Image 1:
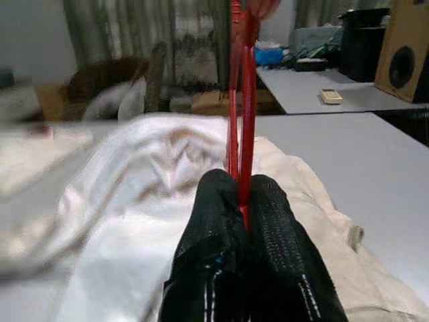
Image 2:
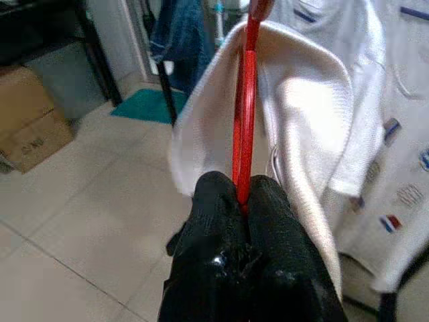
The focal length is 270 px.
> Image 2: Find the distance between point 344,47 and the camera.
~357 millimetres
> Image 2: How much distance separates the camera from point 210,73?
~112 millimetres
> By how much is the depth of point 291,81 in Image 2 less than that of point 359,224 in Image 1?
232 millimetres
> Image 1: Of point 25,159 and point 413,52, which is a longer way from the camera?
point 413,52
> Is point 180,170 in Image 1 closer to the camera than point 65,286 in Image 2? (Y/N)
Y
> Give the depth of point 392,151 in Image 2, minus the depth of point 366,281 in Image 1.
277 millimetres
